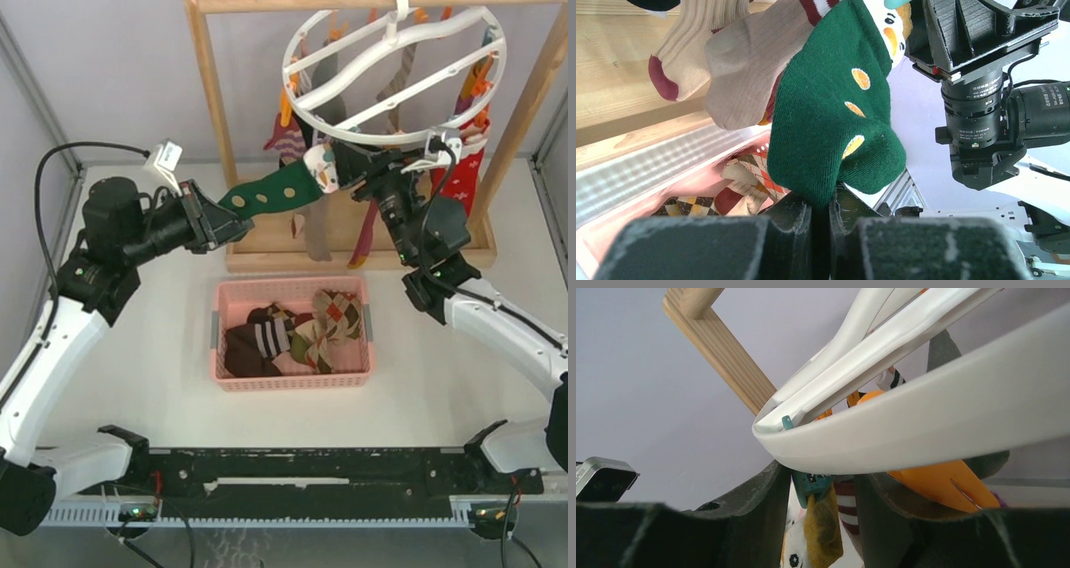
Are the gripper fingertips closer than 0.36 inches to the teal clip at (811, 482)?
nope
